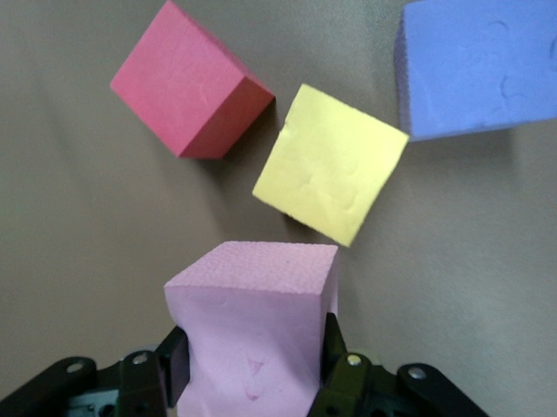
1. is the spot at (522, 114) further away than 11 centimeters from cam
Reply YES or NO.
YES
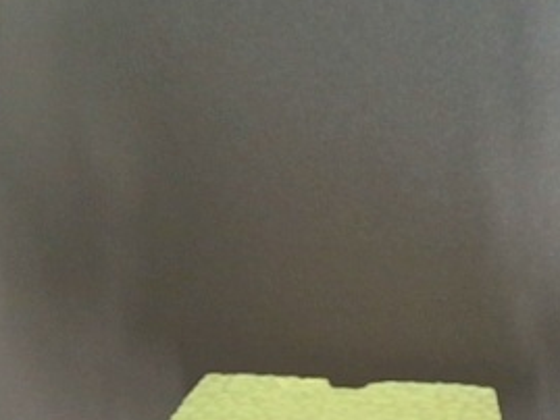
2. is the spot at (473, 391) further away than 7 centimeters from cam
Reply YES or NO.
YES
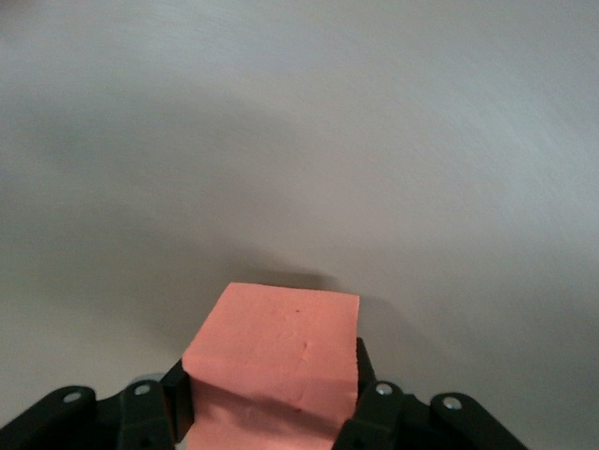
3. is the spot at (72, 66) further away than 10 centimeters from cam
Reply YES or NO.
YES
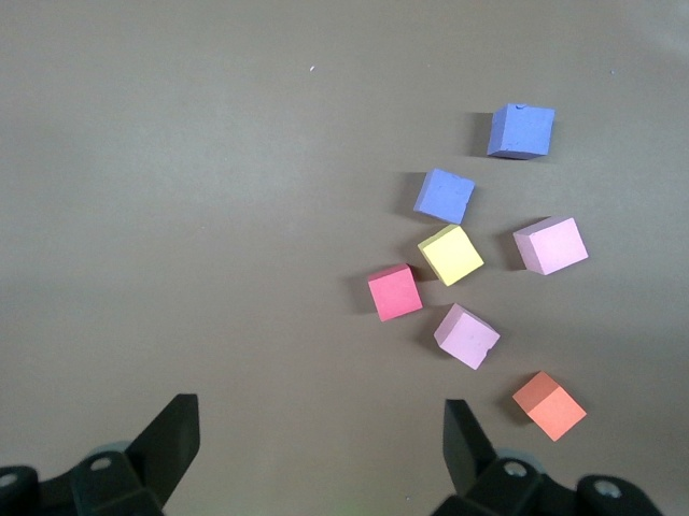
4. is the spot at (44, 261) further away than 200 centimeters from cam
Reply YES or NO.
NO
